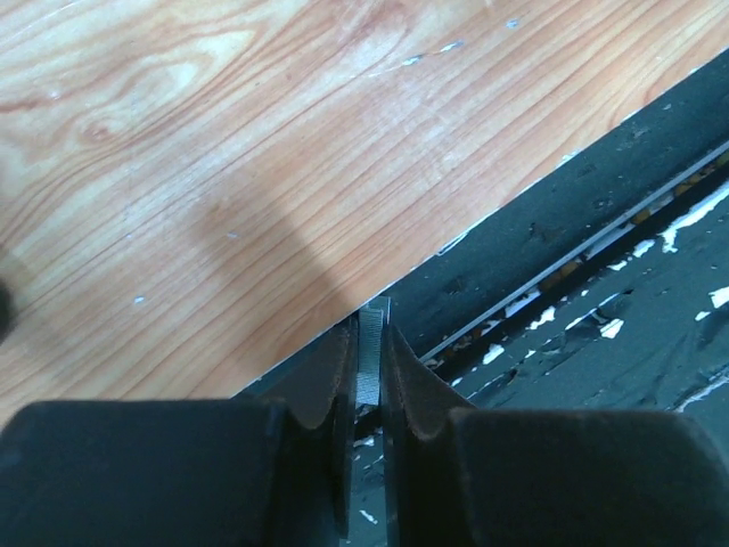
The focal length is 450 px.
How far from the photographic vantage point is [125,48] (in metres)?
0.098

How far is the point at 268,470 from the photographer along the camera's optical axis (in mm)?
34

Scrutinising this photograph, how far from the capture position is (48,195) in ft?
0.342

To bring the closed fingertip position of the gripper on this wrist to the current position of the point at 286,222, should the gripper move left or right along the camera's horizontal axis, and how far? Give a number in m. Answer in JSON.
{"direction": "left", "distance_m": 0.022}

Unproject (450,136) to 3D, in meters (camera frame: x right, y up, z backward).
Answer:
(0.021, 0.037, -0.117)

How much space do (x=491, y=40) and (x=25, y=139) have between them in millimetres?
113

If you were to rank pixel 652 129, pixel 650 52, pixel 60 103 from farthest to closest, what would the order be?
pixel 652 129
pixel 650 52
pixel 60 103

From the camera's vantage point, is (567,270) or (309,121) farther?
(567,270)

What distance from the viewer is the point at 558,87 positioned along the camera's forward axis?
0.388ft

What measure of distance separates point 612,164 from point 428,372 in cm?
10.3

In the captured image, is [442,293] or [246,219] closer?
[246,219]

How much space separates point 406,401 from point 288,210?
6.0cm

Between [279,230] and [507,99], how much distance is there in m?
0.069

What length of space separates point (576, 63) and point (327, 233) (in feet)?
0.264

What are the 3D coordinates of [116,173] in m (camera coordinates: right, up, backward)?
(-0.061, 0.025, -0.106)

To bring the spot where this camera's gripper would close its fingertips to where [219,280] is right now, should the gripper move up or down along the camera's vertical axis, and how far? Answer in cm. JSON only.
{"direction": "up", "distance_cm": 1.8}

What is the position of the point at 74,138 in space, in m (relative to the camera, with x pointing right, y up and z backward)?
(-0.069, 0.032, -0.102)

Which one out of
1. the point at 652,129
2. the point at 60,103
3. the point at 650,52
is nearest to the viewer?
the point at 60,103

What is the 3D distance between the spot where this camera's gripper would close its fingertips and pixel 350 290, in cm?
2.8

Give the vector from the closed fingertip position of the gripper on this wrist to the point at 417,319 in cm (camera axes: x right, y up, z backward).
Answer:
(1.6, 0.4, -0.2)

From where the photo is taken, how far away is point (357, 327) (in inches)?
5.31

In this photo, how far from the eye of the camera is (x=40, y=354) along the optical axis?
0.380 ft

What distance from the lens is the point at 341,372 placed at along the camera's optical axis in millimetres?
98

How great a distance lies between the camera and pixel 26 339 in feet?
0.373

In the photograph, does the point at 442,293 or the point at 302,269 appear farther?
the point at 442,293

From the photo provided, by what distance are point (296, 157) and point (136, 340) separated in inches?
2.57

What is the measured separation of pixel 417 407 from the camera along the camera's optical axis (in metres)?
0.079
